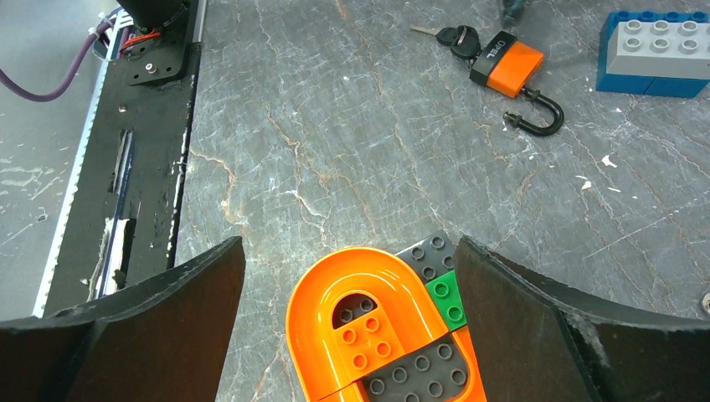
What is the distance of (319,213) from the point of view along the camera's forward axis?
295mm

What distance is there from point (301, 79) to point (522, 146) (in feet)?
0.69

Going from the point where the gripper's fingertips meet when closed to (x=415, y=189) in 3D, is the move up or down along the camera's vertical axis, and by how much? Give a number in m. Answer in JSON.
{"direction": "up", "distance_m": 0.027}

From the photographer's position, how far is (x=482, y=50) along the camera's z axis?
32.2 cm

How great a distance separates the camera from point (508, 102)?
29.8 cm

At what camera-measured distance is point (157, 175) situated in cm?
34.4

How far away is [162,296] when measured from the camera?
0.09m

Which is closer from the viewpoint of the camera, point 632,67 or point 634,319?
point 634,319

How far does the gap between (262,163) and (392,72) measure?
0.15 metres

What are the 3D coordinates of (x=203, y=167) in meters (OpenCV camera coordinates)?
(-0.141, -0.033, 0.338)

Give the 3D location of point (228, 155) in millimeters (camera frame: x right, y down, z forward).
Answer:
(-117, -44, 337)

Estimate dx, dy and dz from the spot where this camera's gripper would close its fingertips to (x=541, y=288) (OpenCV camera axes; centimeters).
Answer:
(4.9, 0.5, -5.9)

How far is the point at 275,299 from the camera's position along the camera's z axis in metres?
0.28

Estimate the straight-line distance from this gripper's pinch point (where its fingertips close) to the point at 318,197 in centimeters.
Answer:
15.5

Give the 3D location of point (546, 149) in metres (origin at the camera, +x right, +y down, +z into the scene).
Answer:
(0.148, -0.040, 0.276)

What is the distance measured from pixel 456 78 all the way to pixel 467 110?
0.116 ft

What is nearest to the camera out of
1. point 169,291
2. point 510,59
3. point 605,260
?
point 169,291

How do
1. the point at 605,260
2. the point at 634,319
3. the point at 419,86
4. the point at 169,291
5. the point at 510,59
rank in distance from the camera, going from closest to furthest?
the point at 634,319 < the point at 169,291 < the point at 605,260 < the point at 510,59 < the point at 419,86

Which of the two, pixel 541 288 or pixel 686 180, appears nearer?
pixel 541 288

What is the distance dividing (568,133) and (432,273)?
154mm

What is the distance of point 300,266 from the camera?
281 millimetres

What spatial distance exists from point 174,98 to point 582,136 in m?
0.38

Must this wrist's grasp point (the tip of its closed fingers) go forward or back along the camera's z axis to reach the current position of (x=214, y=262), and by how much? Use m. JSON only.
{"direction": "back", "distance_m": 0.035}

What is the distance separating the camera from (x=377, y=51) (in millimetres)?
348

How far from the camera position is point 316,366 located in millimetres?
225

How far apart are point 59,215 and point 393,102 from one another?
0.34 metres

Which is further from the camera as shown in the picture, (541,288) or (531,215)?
(531,215)
